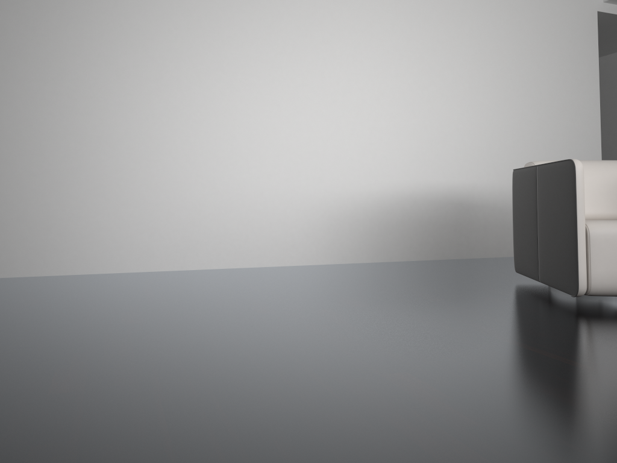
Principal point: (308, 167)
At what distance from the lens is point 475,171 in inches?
174

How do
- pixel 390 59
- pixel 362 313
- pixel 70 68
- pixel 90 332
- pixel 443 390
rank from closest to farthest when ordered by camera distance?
1. pixel 443 390
2. pixel 90 332
3. pixel 362 313
4. pixel 70 68
5. pixel 390 59

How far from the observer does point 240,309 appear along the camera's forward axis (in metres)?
2.28

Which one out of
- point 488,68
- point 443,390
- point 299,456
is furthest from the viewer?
point 488,68

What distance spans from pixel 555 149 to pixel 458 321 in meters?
3.20

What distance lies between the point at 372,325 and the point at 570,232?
1047 millimetres

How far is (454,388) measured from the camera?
133 cm

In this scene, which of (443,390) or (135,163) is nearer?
(443,390)

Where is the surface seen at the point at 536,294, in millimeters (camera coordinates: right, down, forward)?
(1150, 638, 2674)

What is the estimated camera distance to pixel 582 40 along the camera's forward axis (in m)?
4.91

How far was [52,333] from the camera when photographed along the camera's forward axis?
73.2 inches

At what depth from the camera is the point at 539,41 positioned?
4.73m

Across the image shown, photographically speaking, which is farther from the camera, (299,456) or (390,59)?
(390,59)

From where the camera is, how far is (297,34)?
3920mm

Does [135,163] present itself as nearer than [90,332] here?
No

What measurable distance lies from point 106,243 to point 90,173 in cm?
46

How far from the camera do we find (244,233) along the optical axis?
145 inches

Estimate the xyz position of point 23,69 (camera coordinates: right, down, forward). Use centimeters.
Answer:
(-176, -61, 326)

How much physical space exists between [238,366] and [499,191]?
3516 millimetres

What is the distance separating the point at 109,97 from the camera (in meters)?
3.43

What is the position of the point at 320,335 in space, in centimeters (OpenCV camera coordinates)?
(4, 58, 184)

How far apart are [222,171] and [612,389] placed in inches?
108

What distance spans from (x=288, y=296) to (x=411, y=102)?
7.25 feet
